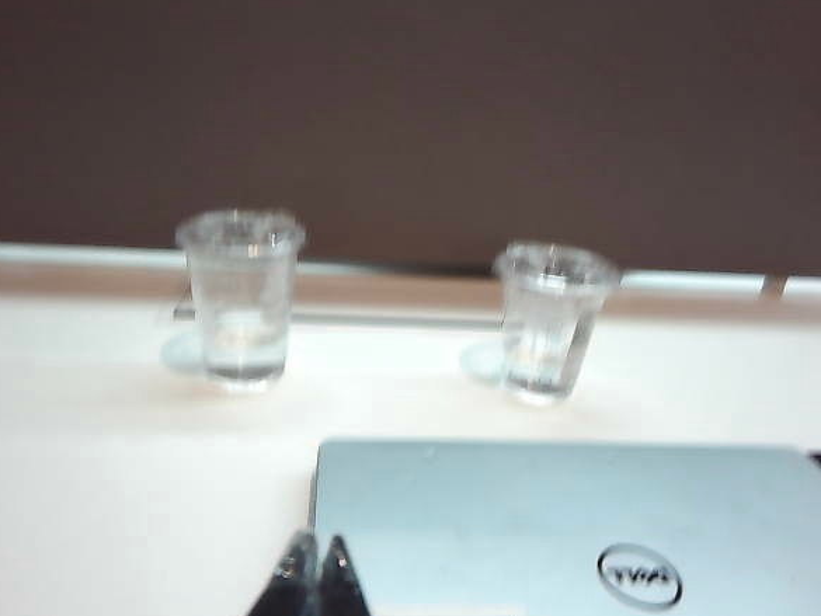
In this picture, the cup at <242, 251> is left of the gripper or right? Left!
Distance between end-effector fingertips and the laptop at <606, 539>? Roughly 29.2 cm.
How much reach is still needed along the approach axis to get level with the cup at <242, 251>? The cup at <242, 251>: 34.5 cm.
